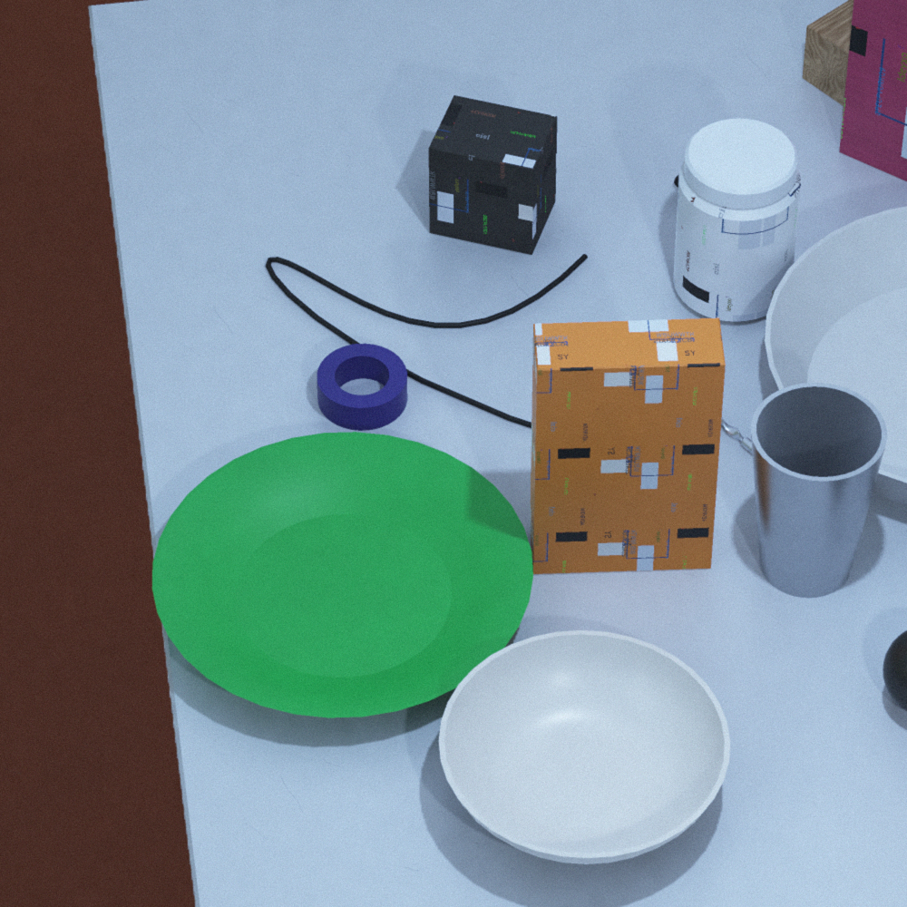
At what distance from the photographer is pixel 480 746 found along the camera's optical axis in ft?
6.466

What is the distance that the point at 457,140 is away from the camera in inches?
87.28

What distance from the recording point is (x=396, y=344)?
7.215ft

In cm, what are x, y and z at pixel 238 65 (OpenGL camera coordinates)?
(-13.8, 24.9, -237.3)

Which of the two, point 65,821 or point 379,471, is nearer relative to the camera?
point 379,471

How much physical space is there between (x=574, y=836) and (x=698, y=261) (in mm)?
402

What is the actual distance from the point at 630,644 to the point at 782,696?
91 mm

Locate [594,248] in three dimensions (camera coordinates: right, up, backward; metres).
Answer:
(0.086, 0.126, -2.255)

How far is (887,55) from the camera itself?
7.337ft

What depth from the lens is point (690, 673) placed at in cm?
197.4

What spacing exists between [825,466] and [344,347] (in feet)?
0.991

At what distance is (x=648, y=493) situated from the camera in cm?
202.8

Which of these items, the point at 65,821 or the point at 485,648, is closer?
the point at 485,648

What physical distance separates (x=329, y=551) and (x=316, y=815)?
18.4cm

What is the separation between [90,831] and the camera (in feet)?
9.244

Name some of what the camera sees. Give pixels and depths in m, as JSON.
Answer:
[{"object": "jar", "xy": [736, 219], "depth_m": 2.143}]

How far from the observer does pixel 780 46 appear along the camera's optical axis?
2.384 m

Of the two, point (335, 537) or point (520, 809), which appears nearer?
point (520, 809)
